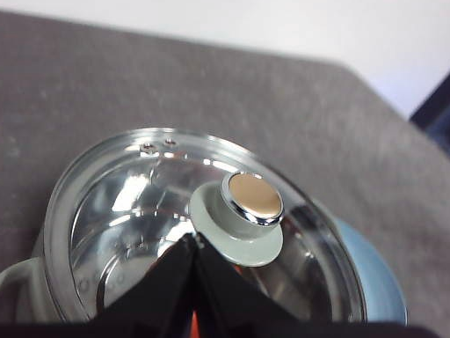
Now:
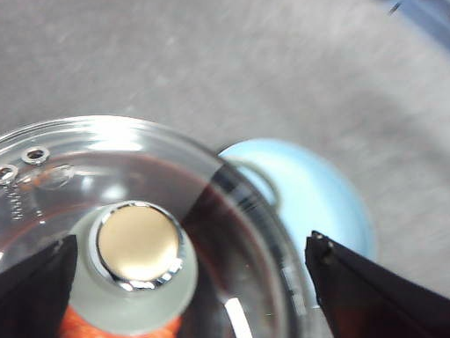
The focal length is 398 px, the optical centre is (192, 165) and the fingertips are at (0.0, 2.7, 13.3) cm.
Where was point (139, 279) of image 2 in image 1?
[253, 214]
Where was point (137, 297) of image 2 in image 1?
[243, 238]
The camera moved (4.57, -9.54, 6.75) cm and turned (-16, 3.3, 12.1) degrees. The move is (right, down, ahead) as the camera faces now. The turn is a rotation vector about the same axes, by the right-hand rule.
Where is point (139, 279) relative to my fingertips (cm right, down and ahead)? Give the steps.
Same point in image 1: (253, 214)
Lens distortion: small
Without the rotation = (253, 214) rotated by (16, -3.3, -12.1) degrees = (227, 91)
Disparity in y = 91 - 279 = -188 px
Pixels from centre = 91 - 165 = -74 px
Depth = (focal length * move down - pixels from centre * move ahead) / disparity = (398 * (-9.54) - (-74) * 6.75) / (-188) = (-3796.92 - (-499.5)) / (-188) = -3297.42 / (-188) = 17.5 cm
Right of the camera = (x - centre x) * depth / focal length = (139 - 192) * 17.5 / 398 = -2.3 cm
Down from the camera = (y - centre y) * depth / focal length = (279 - 165) * 17.5 / 398 = 5.0 cm
Offset = (right, down, depth) - fingertips = (-2.3, 5.0, 17.5) - (0.0, 2.7, 13.3) = (-2.3, 2.3, 4.2) cm
Between the fingers? no
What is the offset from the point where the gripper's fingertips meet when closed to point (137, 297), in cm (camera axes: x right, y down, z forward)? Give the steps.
Same point in image 1: (243, 238)
Lens distortion: small
Without the rotation = (243, 238) rotated by (16, -3.3, -12.1) degrees = (222, 117)
Disparity in y = 117 - 297 = -180 px
Pixels from centre = 117 - 165 = -48 px
Depth = (focal length * move down - pixels from centre * move ahead) / disparity = (398 * (-9.54) - (-48) * 6.75) / (-180) = (-3796.92 - (-324)) / (-180) = -3472.92 / (-180) = 19.3 cm
Right of the camera = (x - centre x) * depth / focal length = (137 - 192) * 19.3 / 398 = -2.7 cm
Down from the camera = (y - centre y) * depth / focal length = (297 - 165) * 19.3 / 398 = 6.4 cm
Offset = (right, down, depth) - fingertips = (-2.7, 6.4, 19.3) - (0.0, 2.7, 13.3) = (-2.7, 3.7, 6.0) cm
Between the fingers? no
